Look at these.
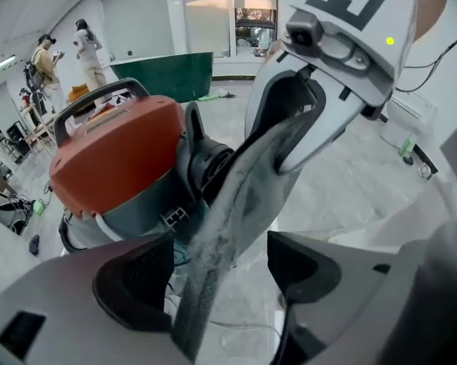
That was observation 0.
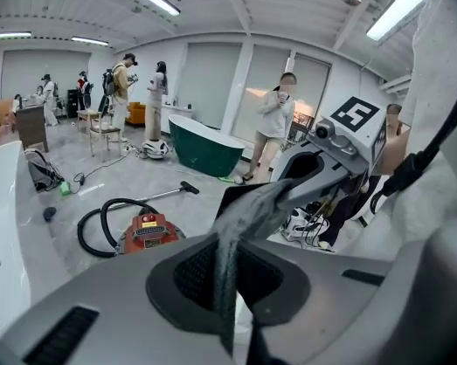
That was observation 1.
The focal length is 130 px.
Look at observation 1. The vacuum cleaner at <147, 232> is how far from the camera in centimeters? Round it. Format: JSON {"estimate_cm": 42}
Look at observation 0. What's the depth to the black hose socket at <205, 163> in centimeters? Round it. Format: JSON {"estimate_cm": 11}
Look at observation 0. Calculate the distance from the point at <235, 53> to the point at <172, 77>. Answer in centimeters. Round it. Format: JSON {"estimate_cm": 157}
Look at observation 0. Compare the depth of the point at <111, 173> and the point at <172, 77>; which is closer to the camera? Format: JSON {"estimate": "point at <111, 173>"}
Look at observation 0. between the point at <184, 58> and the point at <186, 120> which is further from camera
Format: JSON {"estimate": "point at <184, 58>"}
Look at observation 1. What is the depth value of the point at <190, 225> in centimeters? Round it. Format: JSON {"estimate_cm": 107}
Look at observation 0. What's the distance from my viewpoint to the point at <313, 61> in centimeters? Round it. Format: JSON {"estimate_cm": 9}
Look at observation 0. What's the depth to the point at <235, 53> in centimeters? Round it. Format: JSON {"estimate_cm": 172}
